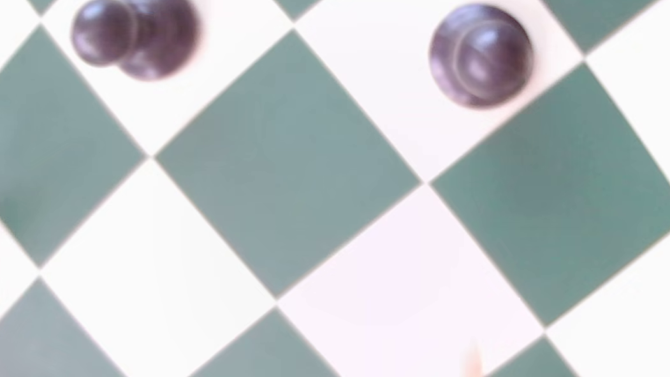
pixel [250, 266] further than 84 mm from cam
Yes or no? yes
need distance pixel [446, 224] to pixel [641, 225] They're about 38 mm apart.
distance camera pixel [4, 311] Roughly 161 mm.
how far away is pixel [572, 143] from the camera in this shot Close to 140 mm.
